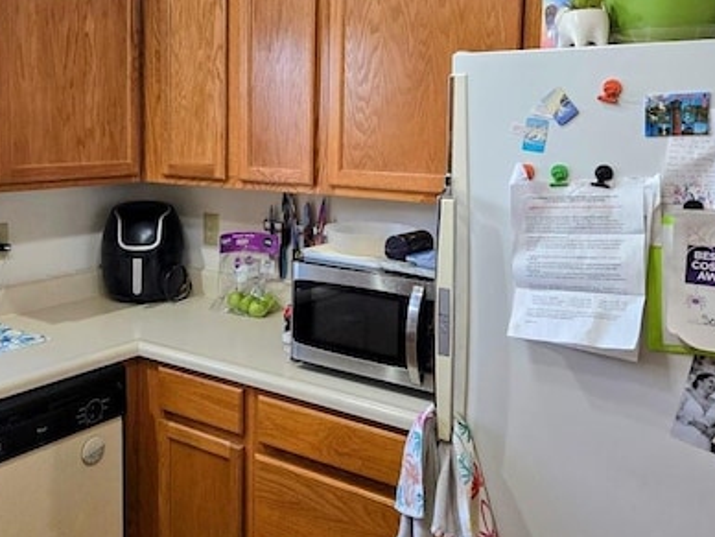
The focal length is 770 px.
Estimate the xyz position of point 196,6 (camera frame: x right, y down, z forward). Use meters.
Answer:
(-0.51, -0.83, 2.34)

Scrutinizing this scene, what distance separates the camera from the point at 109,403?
212 cm

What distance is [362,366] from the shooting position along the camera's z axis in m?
1.94

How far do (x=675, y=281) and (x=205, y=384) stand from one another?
1249 mm

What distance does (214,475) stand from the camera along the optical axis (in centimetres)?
212

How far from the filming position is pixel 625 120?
1289mm

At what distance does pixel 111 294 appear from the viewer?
8.76ft

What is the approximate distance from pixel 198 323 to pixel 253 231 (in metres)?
0.43

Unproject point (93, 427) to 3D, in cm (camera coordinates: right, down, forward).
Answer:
(-73, 44, 208)

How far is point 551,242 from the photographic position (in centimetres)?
137

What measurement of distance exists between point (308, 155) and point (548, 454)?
110cm

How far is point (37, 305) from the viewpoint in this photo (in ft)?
8.29

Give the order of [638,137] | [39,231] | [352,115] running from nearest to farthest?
[638,137], [352,115], [39,231]

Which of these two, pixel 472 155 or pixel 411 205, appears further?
pixel 411 205

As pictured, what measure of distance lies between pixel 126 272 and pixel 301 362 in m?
0.88

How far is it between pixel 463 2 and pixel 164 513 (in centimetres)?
163

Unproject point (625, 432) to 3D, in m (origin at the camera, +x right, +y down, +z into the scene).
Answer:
(0.44, 0.27, 1.37)

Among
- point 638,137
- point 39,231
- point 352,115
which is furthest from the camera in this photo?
point 39,231

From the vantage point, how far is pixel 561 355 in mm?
1399

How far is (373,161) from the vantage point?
2.09m

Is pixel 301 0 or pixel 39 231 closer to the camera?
pixel 301 0

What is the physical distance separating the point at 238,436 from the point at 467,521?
758 mm

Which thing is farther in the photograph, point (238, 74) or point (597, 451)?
point (238, 74)
